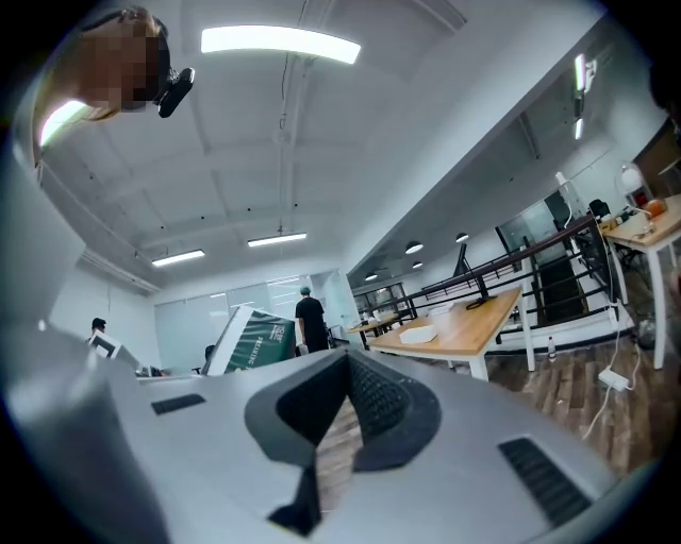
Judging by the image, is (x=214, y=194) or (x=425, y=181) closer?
(x=425, y=181)

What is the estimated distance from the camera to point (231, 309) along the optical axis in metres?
3.382

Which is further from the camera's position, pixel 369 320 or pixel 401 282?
pixel 401 282

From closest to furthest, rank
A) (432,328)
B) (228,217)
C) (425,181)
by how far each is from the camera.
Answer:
(432,328) < (425,181) < (228,217)

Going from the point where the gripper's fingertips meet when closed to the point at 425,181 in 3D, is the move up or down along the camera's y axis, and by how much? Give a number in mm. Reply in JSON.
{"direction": "up", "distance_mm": 1207}

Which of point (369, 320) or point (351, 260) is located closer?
point (369, 320)

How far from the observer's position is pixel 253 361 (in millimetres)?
130

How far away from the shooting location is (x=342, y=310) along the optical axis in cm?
441.7

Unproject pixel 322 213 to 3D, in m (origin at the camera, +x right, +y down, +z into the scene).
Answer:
(-0.536, -1.397, 3.815)

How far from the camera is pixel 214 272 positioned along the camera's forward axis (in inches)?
138.63

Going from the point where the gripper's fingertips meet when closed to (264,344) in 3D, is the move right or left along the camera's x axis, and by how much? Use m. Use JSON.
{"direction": "left", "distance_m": 0.075}

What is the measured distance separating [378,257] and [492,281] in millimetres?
5184

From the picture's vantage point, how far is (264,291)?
148.17 inches

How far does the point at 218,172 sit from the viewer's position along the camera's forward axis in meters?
2.096

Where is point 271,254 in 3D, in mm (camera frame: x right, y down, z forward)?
(-1969, -410, 4118)

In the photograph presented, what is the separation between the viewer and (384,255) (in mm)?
7132

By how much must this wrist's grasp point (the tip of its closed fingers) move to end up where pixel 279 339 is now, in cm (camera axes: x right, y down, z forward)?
(-6.2, 2.1, 4.8)

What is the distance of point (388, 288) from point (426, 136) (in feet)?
20.601

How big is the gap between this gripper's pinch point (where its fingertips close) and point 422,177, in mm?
2374

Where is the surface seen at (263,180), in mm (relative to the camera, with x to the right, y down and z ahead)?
(-1543, -1702, 2632)

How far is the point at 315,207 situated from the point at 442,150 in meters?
2.955

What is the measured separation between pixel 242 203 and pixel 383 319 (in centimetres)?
353.5

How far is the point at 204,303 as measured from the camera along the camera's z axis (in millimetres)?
3254

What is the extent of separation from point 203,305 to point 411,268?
777.7 centimetres

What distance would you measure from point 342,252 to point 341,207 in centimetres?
131.5

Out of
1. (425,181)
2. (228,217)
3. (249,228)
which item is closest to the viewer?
(425,181)

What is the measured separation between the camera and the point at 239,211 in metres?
3.078
